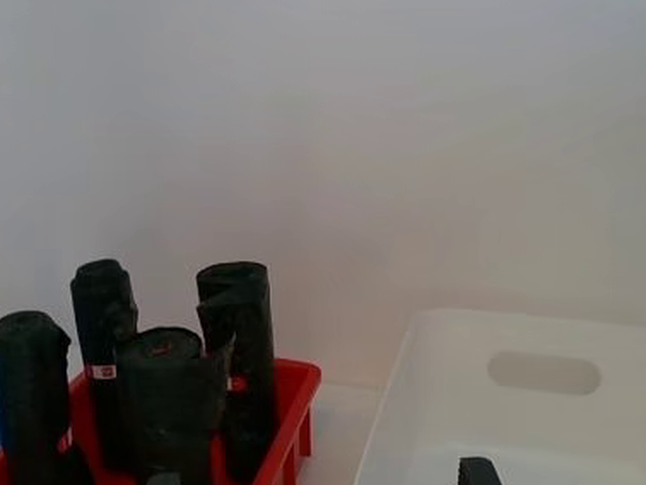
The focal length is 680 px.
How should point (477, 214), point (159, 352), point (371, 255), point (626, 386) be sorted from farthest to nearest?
point (371, 255), point (477, 214), point (626, 386), point (159, 352)

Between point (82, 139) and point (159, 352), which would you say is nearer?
point (159, 352)

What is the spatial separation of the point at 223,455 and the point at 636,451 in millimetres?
298

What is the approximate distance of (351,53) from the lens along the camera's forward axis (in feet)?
1.714

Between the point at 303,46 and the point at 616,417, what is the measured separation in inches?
14.23

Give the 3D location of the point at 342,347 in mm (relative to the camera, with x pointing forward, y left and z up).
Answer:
(610, -18, -96)

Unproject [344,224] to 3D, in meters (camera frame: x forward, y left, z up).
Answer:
(0.570, -0.018, 0.015)

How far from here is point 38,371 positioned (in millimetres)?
357

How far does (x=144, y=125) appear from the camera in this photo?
587mm

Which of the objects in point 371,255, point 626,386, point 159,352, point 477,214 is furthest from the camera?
point 371,255

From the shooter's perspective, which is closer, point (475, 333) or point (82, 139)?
point (475, 333)

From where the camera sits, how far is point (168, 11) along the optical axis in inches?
21.59

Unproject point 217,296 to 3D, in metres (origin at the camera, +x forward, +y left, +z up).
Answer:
(0.423, 0.066, -0.034)

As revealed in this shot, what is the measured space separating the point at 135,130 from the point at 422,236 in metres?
0.265

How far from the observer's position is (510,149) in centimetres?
51.5

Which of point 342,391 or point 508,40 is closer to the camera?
point 508,40

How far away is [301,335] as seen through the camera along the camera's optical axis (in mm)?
616

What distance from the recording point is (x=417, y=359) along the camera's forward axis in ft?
1.585

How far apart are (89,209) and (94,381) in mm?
216

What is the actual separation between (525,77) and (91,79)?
1.178 feet

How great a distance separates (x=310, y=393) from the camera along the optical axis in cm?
47.2

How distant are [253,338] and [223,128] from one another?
0.210 metres

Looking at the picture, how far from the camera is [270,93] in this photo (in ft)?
1.801
